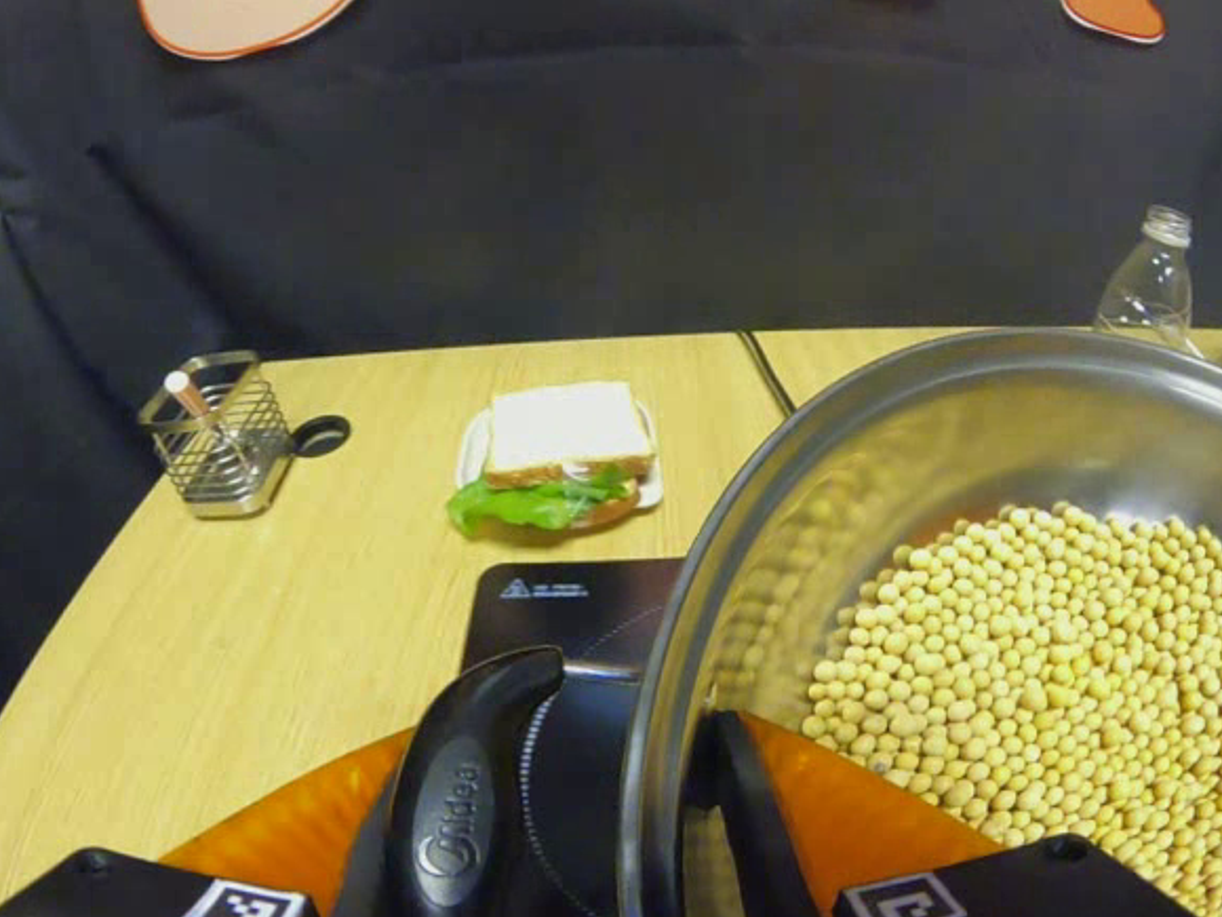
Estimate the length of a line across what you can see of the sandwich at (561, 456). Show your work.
True size ≈ 10.3 cm
Opposite edges: (485, 460), (653, 452)
Size in the image = √((653 - 485)² + (460 - 452)²) = 168 px
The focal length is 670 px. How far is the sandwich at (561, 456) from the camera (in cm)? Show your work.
Distance from the camera = focal length × true size / size in the image = 670 × 10.3 / 168 = 41.1 cm
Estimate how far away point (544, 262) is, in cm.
60.4
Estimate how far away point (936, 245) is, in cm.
54.5
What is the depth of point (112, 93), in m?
0.484
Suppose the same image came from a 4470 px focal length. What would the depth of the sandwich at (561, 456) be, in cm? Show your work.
Distance from the camera = focal length × true size / size in the image = 4470 × 10.3 / 168 = 274.1 cm
